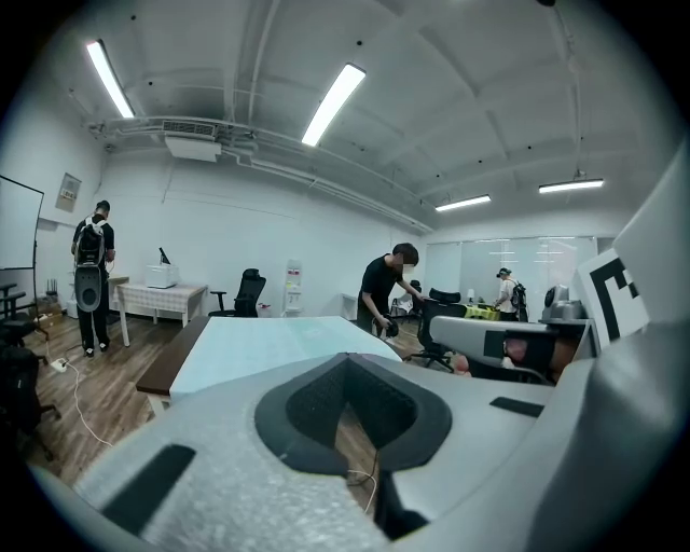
the surface at x=391, y=302 range from camera	13.7 feet.
the surface at x=397, y=145 distance from viewpoint	8.5 feet.
shallower of the surface at x=245, y=244 and the surface at x=378, y=197	The surface at x=245, y=244.
the surface at x=408, y=185 z distance from camera	12.4 feet.
